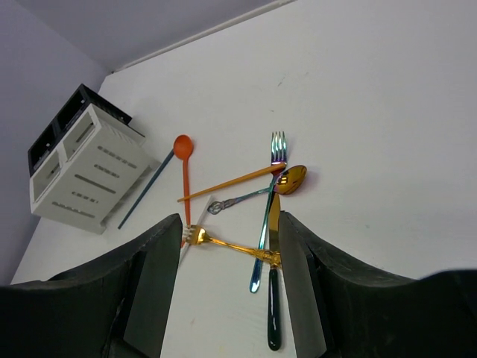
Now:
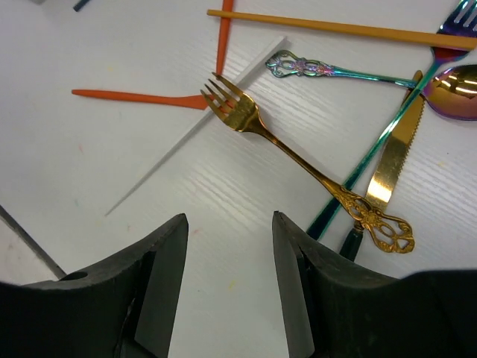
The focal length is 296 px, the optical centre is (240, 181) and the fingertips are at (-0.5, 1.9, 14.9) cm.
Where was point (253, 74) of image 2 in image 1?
[204, 218]
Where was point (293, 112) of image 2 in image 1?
[225, 226]
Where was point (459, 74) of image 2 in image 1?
[286, 176]
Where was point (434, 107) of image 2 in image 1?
[282, 194]
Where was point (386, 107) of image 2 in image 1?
[263, 204]
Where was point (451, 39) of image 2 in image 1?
[275, 165]
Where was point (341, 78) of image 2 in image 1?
[241, 201]
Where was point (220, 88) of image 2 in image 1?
[189, 230]
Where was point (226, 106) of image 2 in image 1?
[193, 236]
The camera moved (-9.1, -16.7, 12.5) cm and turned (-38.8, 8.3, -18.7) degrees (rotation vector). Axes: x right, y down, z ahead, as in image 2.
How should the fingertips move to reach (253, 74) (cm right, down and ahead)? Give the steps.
Match in image 1: (204, 218)
Lens distortion: small
Without the rotation = (204, 218) rotated by (38.8, -8.3, 18.7) degrees = (174, -27)
Shift in y = -27 - 74 = -101 px
Pixels from centre = -27 - 181 = -208 px
Depth = (focal length * move down - pixels from centre * move ahead) / shift = (296 * (-16.7) - (-208) * 12.5) / (-101) = (-4943.2 - (-2600)) / (-101) = -2343.2 / (-101) = 23.2 cm
Right of the camera = (x - centre x) * depth / focal length = (253 - 240) * 23.2 / 296 = 1.0 cm
Down from the camera = (y - centre y) * depth / focal length = (74 - 181) * 23.2 / 296 = -8.4 cm
Offset = (right, down, depth) - fingertips = (1.0, -8.4, 23.2) - (-0.5, 1.9, 14.9) = (1.5, -10.3, 8.3) cm
Between the fingers? no
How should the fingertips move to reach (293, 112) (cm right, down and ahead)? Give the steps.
Match in image 1: (225, 226)
Lens distortion: small
Without the rotation = (225, 226) rotated by (38.8, -8.3, 18.7) degrees = (196, -6)
Shift in y = -6 - 112 = -118 px
Pixels from centre = -6 - 181 = -187 px
Depth = (focal length * move down - pixels from centre * move ahead) / shift = (296 * (-16.7) - (-187) * 12.5) / (-118) = (-4943.2 - (-2337.5)) / (-118) = -2605.7 / (-118) = 22.1 cm
Right of the camera = (x - centre x) * depth / focal length = (293 - 240) * 22.1 / 296 = 4.0 cm
Down from the camera = (y - centre y) * depth / focal length = (112 - 181) * 22.1 / 296 = -5.2 cm
Offset = (right, down, depth) - fingertips = (4.0, -5.2, 22.1) - (-0.5, 1.9, 14.9) = (4.5, -7.1, 7.2) cm
Between the fingers? no
